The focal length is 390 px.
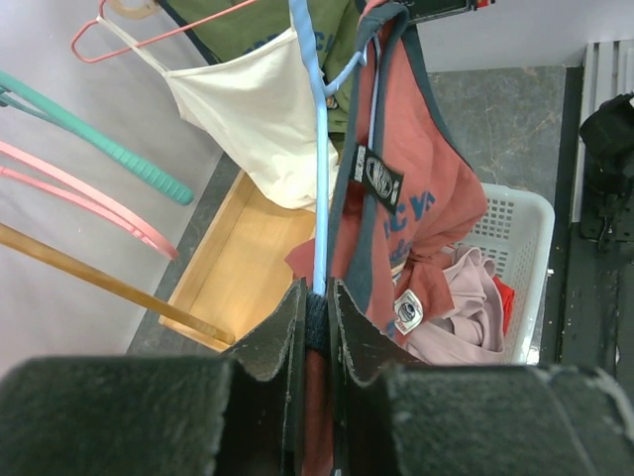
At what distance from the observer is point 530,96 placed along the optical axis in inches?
27.91

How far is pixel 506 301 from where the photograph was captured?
500 mm

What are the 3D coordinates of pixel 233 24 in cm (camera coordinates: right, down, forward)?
(-13.8, -33.1, 59.4)

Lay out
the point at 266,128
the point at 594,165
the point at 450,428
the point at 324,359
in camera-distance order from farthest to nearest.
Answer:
the point at 266,128 → the point at 594,165 → the point at 324,359 → the point at 450,428

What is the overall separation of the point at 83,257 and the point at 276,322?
0.71 m

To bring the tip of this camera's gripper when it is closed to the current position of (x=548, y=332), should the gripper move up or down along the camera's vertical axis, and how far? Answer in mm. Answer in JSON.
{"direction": "down", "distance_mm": 111}

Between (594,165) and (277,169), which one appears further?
(277,169)

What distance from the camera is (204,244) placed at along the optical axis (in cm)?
75.2

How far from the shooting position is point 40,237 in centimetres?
61.5

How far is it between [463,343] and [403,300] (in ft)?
0.30

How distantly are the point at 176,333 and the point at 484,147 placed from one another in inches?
26.26

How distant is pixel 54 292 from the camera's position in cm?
64.5

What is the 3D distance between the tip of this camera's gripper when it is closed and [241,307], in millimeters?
585

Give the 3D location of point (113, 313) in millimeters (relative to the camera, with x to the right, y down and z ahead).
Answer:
(-404, 144, 743)

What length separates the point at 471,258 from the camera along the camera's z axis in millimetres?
505

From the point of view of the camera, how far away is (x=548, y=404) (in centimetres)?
3.2

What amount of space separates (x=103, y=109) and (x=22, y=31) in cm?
14.8

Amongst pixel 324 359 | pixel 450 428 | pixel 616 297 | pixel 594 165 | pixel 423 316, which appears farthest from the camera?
pixel 594 165

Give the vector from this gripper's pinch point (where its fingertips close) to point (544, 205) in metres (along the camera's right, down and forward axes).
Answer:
(0.287, -0.061, 0.346)

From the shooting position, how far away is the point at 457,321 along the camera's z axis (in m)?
0.47

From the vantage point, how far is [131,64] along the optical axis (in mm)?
710

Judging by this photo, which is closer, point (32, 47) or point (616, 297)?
point (616, 297)

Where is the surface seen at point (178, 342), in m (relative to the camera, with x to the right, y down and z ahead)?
(-0.270, 0.195, 0.726)

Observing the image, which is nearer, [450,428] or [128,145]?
[450,428]

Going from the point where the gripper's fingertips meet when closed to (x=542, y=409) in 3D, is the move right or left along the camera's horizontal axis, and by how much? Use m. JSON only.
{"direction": "right", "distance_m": 0.020}

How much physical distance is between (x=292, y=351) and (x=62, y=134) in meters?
0.70

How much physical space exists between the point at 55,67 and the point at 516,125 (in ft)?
2.54
